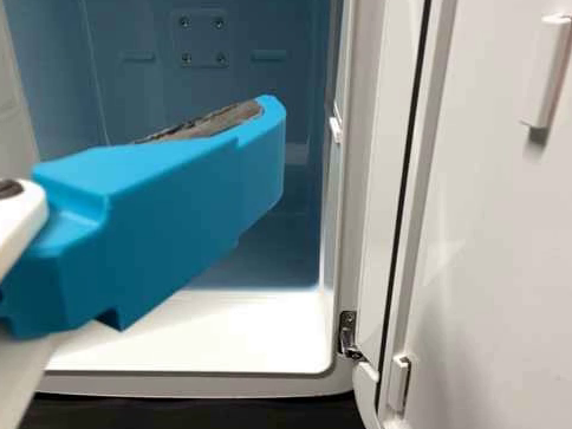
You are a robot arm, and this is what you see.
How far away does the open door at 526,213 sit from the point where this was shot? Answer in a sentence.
The open door at 526,213 has a depth from the camera of 188 mm.
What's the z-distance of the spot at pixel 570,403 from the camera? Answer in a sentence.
The spot at pixel 570,403 appears at a camera distance of 187 mm.
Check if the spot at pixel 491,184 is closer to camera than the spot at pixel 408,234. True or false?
True.
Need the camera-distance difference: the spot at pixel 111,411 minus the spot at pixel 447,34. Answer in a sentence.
The offset in depth of the spot at pixel 111,411 relative to the spot at pixel 447,34 is 148 mm.
